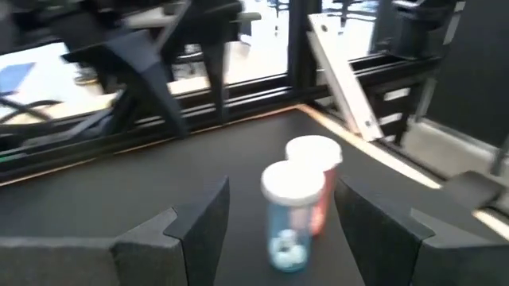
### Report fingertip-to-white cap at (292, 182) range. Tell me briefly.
Close to 1.2 cm.

